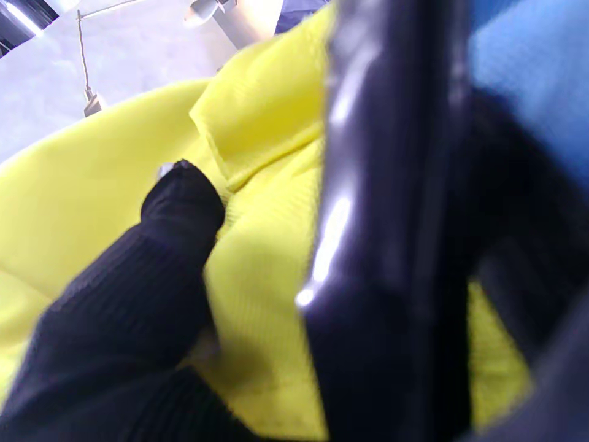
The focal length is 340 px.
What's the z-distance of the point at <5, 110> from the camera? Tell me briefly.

I'd say 70.9 centimetres.

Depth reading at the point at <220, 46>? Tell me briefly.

Somewhere near 71.1 centimetres.

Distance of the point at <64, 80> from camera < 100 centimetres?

Yes

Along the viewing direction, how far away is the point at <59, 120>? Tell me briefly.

Roughly 69.7 centimetres.

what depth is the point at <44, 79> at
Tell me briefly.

That's 71.9 centimetres.

